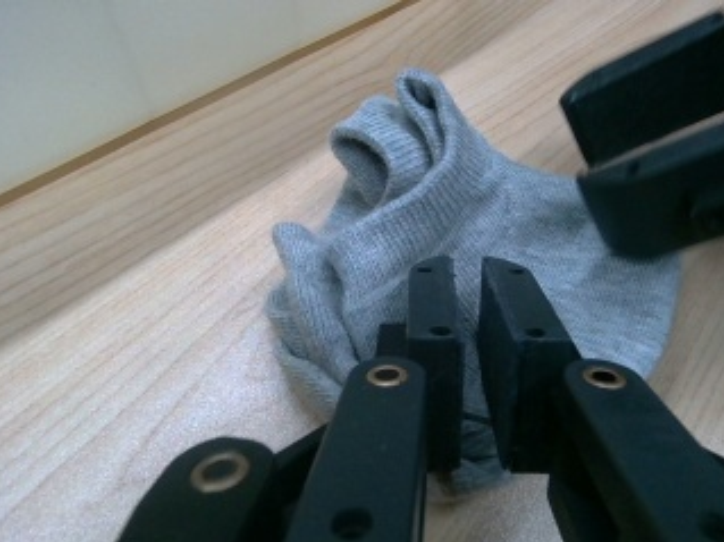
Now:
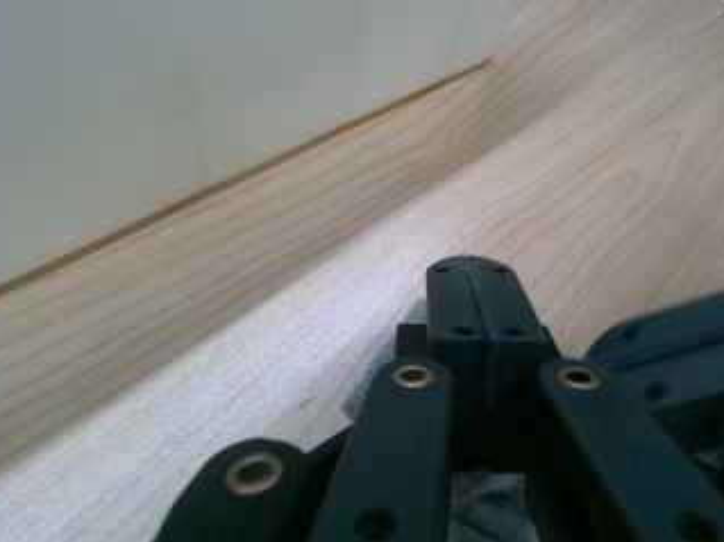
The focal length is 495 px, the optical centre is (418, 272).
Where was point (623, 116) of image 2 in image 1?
[600, 24]
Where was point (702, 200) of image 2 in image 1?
hidden
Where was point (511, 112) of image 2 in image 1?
[478, 27]
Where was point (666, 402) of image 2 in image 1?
moved
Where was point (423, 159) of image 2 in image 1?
[379, 80]
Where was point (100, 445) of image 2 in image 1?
[49, 350]
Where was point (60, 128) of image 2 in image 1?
out of view
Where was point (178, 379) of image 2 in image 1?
[123, 292]
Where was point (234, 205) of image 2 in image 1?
[185, 134]
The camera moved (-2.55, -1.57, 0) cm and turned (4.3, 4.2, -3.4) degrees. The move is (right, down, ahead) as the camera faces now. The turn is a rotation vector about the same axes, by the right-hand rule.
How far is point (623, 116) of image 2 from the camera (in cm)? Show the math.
Same point in image 1: (600, 24)
Lens distortion: small
With the camera's turn undone = (600, 24) rotated by (-4.3, -4.2, 3.4) degrees = (567, 84)
Parallax in x = 567 - 623 = -56 px
Pixels from centre = 567 - 418 = 149 px
Depth = (focal length · move right - pixels from centre · move ahead) / parallax = (495 · (-2.55) - 149 · 0) / (-56) = (-1262.25 - 0) / (-56) = -1262.25 / (-56) = 22.5 cm
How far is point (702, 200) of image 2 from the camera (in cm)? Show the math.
Same point in image 1: hidden, so can't triangulate
Depth ≈ 19.6 cm
